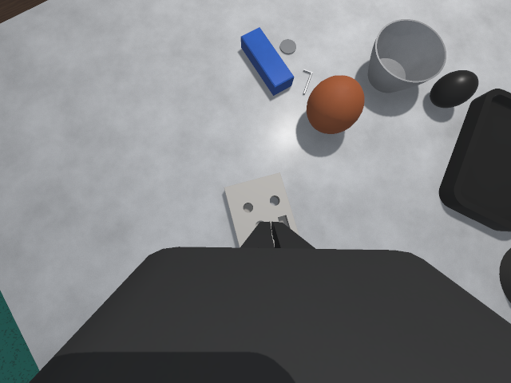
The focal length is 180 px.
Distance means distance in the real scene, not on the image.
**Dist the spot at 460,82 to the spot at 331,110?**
17.0 centimetres

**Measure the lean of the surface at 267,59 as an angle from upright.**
90°

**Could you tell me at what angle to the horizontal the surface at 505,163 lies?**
0°

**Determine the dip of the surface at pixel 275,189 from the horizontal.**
0°

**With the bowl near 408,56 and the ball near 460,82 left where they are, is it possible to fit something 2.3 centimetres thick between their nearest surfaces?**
no

